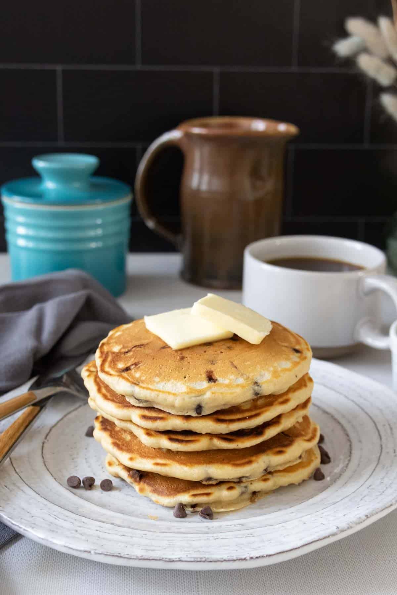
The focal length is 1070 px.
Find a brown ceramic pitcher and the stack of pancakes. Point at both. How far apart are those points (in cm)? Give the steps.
Brown ceramic pitcher: pixel (222, 193), depth ≈ 82.5 cm
Stack of pancakes: pixel (204, 416), depth ≈ 54.0 cm
Offset across the image ≈ 14.2 cm
Depth offset = 82.5 - 54.0 = 28.5 cm
Total distance = √(offset across the image² + depth offset²) = √(14.2² + 28.5²) = 31.8 cm
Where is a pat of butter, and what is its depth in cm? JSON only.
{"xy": [184, 328], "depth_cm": 57.7}
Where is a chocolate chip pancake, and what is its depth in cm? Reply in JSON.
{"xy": [196, 423], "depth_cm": 53.7}
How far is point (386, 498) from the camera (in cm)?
53.1
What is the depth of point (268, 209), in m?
0.837
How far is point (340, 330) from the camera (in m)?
0.701
